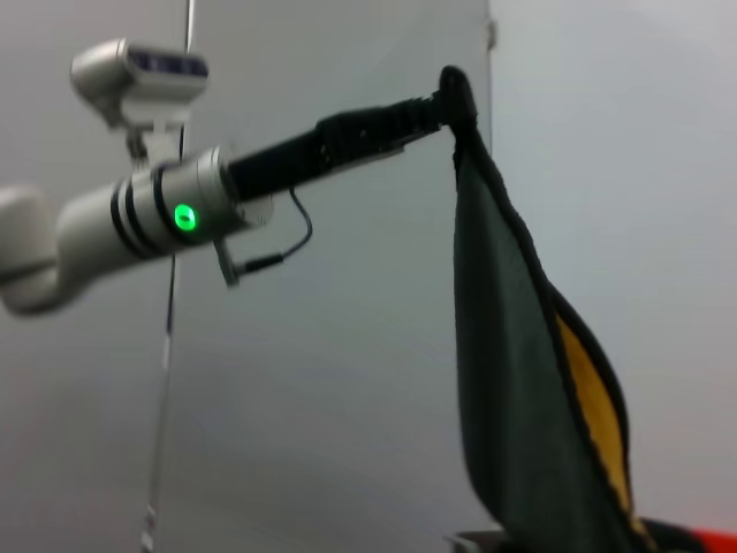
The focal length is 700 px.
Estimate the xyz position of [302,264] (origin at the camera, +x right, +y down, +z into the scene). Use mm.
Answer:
(-86, -17, 812)

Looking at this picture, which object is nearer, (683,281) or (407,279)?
(683,281)

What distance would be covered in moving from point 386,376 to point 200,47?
17.32 inches

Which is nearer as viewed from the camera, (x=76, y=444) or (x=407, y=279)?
(x=76, y=444)

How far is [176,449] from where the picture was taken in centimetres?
72.4

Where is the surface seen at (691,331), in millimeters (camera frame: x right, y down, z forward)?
(291, 49, 649)

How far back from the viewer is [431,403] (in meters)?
0.84

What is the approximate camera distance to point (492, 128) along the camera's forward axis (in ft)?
3.07

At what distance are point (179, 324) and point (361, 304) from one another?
0.688 ft

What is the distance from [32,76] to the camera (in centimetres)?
74.3

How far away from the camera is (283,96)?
0.84 metres

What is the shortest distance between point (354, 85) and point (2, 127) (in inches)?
15.69

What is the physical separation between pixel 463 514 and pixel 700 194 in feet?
1.46

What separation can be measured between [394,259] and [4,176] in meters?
0.43

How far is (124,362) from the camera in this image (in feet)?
2.37

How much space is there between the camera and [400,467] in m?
0.81

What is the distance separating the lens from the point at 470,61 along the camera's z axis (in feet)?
3.13

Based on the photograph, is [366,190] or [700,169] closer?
[700,169]

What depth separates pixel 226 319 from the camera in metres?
0.77

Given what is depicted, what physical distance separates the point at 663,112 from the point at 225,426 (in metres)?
0.56

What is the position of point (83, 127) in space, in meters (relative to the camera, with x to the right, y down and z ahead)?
(-0.313, -0.162, 0.751)
